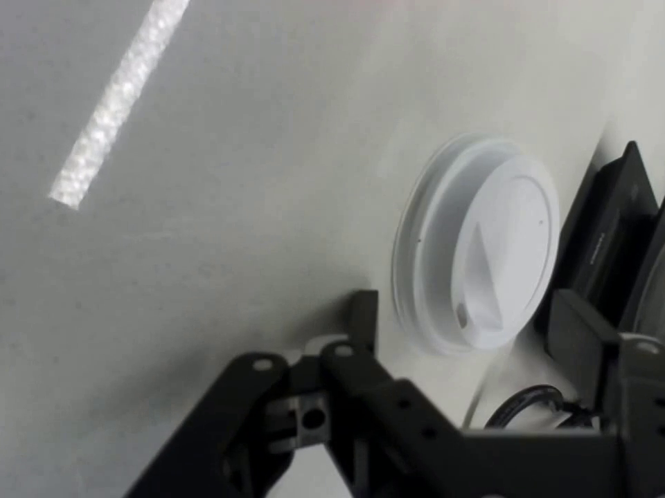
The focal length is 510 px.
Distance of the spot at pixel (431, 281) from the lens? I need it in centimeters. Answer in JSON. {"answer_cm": 17.5}
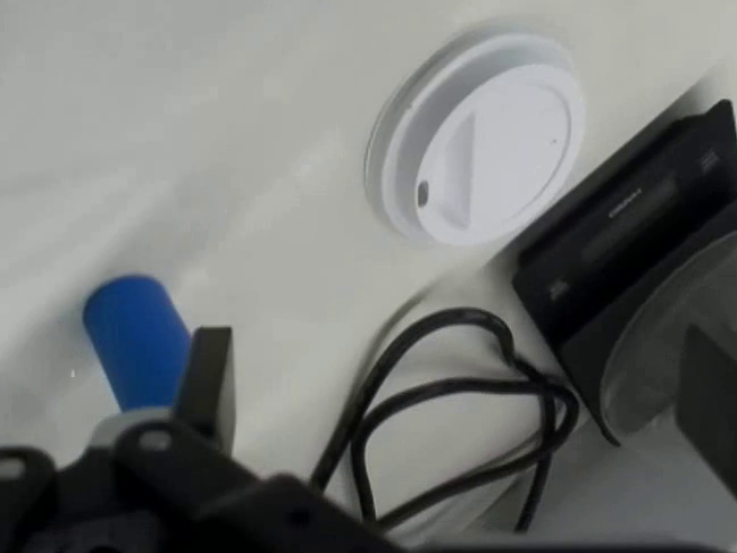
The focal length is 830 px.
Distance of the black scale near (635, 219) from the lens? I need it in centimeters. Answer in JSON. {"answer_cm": 37.8}
